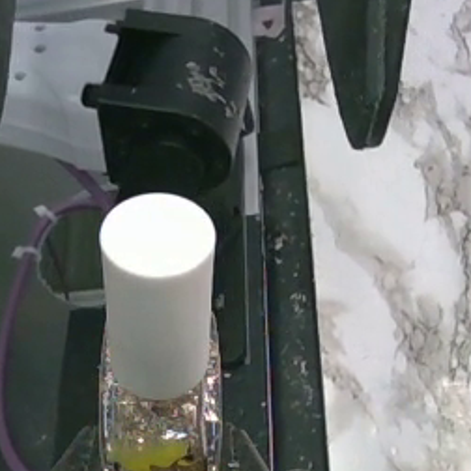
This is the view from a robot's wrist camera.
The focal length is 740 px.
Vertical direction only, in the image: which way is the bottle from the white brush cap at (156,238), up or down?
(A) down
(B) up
(A) down
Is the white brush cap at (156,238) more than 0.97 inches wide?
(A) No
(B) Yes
(A) No
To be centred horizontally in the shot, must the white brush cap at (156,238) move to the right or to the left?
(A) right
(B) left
(A) right
